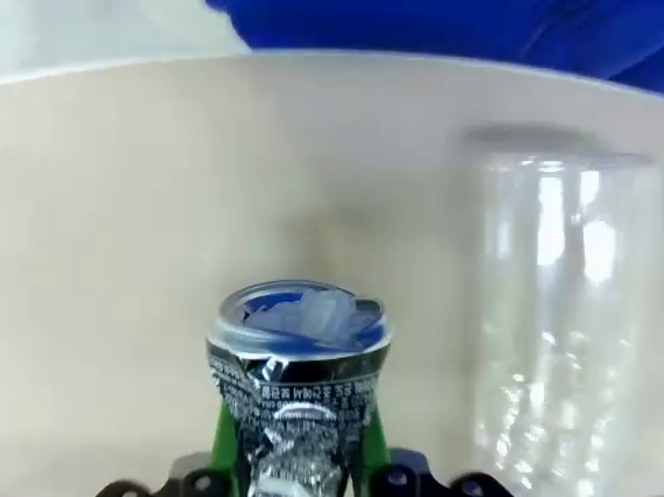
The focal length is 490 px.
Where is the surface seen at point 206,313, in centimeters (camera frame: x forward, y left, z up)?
(24.7, 6.5, -3.3)

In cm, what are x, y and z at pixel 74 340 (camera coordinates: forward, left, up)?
(24.9, 14.6, -5.1)

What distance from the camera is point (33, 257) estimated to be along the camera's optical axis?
0.785ft

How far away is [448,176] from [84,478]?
28.7cm

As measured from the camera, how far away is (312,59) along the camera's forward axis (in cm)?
22.8

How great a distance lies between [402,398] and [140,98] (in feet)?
0.686

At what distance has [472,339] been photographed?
25.3cm

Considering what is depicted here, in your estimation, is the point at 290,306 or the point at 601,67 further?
the point at 601,67

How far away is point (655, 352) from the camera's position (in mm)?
257

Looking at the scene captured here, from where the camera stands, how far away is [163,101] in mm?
227

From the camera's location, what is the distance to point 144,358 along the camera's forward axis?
25.1 centimetres

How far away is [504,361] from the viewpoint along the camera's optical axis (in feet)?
0.837

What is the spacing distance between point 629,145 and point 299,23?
188mm

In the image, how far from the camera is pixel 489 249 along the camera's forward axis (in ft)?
0.802

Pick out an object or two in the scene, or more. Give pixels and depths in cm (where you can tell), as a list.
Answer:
- black can (295, 387): 11.6 cm
- clear bottle (555, 316)

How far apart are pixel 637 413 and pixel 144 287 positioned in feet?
1.018

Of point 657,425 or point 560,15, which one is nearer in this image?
point 560,15
